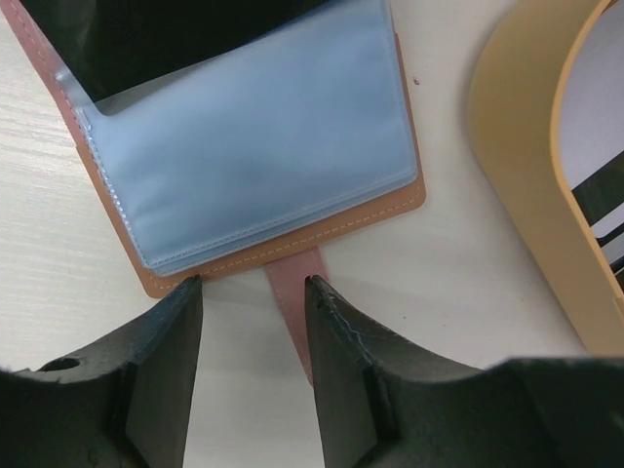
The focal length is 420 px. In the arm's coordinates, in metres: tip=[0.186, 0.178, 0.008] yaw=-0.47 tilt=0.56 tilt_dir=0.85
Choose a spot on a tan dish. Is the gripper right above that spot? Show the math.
Tan dish: at (518, 195)
Going straight down, the gripper lands at: (249, 276)
Error right in the picture ≈ 0.084 m
Error up in the picture ≈ 0.034 m
Picture right, in the arm's axes = (cos(yaw), sin(yaw)) = (cos(-0.47), sin(-0.47)) = (0.892, -0.453)
Picture up, in the arm's axes = (-sin(yaw), cos(yaw)) = (0.453, 0.892)
Move = error right · picture right + error up · picture up = 0.084 · (0.892, -0.453) + 0.034 · (0.453, 0.892) = (0.090, -0.008) m
New position = tip + move = (0.186, 0.178) + (0.090, -0.008) = (0.276, 0.170) m
Length of the move = √(0.090² + (-0.008)²) = 0.090 m
Lined up (within 0.02 m)? 0.090 ≥ 0.02, so no
